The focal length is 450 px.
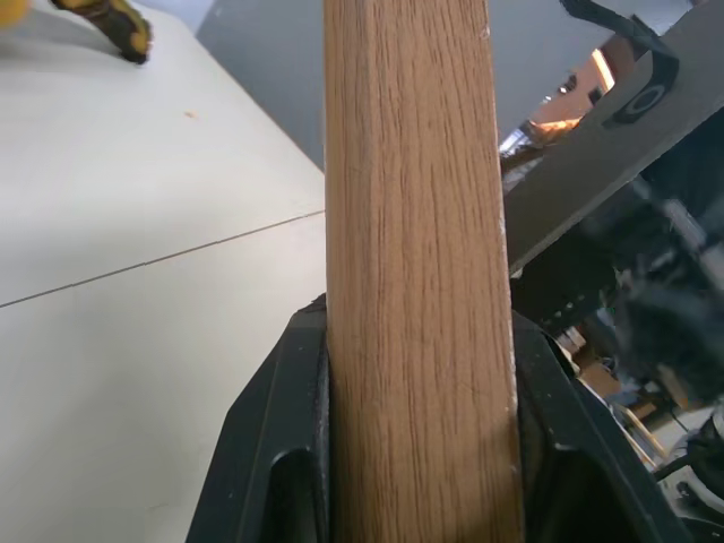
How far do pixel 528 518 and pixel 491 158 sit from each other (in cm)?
5.4

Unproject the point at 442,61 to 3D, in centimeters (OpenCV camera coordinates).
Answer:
(1.5, -3.8, 7.9)

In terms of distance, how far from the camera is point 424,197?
73 mm

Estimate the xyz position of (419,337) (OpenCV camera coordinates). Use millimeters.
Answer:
(8, 10, 65)

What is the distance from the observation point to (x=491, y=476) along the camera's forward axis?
6.3 centimetres

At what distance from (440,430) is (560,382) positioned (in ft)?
0.065

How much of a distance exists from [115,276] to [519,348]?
0.250 meters

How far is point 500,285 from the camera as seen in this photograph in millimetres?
68

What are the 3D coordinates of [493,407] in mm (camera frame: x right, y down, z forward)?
(19, 20, 65)

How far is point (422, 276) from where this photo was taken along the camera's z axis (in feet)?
0.223

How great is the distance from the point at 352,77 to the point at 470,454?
65 mm

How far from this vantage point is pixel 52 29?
16.06 inches

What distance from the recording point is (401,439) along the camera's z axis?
0.207ft

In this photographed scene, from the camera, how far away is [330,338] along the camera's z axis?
74 millimetres

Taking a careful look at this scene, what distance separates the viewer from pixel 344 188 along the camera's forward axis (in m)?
0.075

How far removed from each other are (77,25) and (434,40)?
0.520m

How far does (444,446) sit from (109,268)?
25.3 centimetres

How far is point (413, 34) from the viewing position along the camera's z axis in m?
0.080
